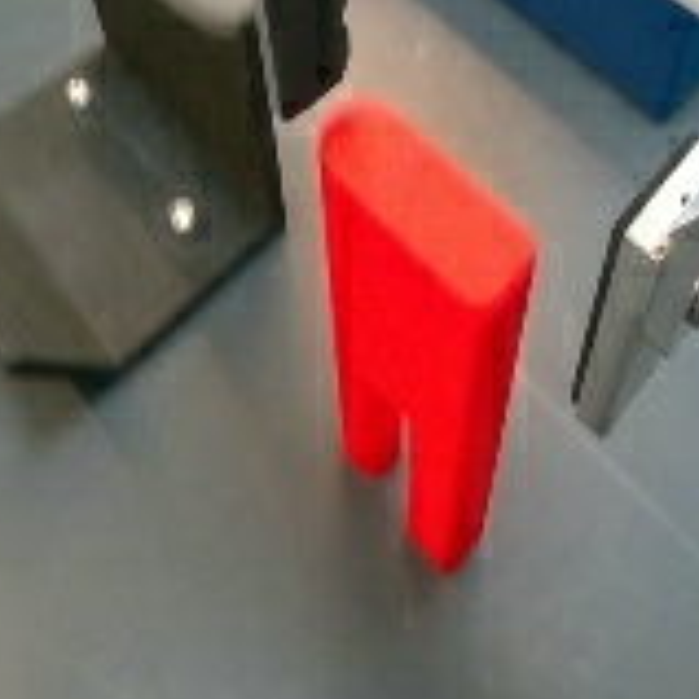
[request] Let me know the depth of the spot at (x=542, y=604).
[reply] Approximately 205 mm.
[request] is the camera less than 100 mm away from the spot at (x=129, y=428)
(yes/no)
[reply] No.
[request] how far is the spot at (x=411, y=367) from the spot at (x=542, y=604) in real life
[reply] Approximately 84 mm.
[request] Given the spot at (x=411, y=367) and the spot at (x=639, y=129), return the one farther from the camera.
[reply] The spot at (x=639, y=129).
